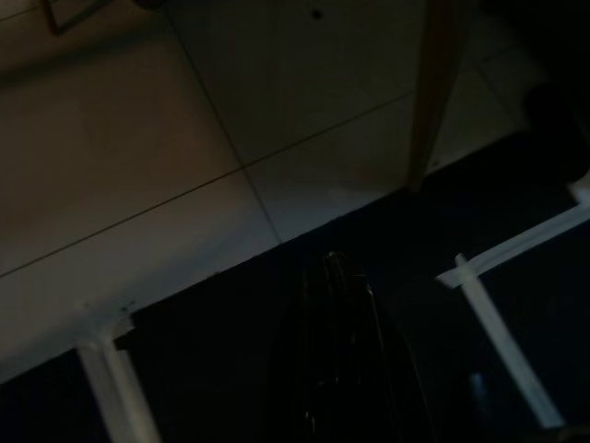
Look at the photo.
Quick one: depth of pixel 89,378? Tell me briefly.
Around 62.8 centimeters.
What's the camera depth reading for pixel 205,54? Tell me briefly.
About 81.6 centimeters.
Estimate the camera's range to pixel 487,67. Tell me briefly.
I'd estimate 81.2 centimeters.
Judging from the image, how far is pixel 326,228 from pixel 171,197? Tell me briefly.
30.8 centimeters or so.
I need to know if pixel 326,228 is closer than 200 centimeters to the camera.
Yes.
